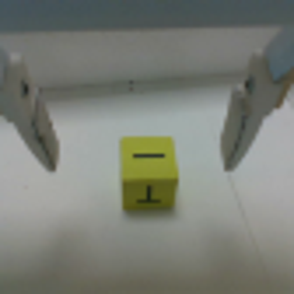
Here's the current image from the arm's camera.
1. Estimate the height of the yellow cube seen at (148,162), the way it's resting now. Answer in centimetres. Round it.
4 cm
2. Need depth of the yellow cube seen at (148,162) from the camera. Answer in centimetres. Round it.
22 cm
